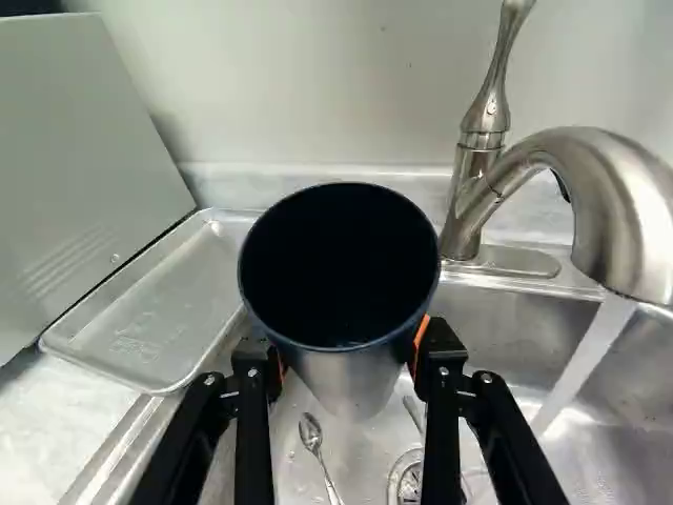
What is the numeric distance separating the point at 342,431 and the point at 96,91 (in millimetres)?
604

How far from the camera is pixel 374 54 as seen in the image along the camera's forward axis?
0.33 meters

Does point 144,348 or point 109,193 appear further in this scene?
point 109,193

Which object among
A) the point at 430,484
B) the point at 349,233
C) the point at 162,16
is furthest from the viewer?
the point at 162,16

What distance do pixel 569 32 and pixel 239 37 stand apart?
0.41m

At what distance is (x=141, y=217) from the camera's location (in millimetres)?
403

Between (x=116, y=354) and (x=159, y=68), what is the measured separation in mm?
443

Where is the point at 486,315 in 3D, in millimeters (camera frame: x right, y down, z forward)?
(198, 72, 356)

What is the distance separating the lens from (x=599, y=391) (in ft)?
1.14

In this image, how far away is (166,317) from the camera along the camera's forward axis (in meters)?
0.34

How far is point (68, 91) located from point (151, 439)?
1.356 ft

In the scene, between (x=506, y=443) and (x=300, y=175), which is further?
(x=300, y=175)

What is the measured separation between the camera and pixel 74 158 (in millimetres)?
309

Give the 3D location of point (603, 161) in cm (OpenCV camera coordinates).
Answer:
(12.6, -5.0, 12.0)

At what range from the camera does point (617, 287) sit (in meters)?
0.10

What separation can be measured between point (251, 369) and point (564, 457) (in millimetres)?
475

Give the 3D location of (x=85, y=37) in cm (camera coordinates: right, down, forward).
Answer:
(-33.0, -28.8, 29.7)

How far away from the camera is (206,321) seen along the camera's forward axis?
326 millimetres

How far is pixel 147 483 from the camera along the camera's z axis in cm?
8.0

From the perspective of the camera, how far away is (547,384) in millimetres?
383

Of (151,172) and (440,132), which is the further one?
(151,172)

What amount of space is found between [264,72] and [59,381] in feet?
1.59

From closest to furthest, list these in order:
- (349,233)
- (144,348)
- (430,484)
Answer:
(430,484), (349,233), (144,348)
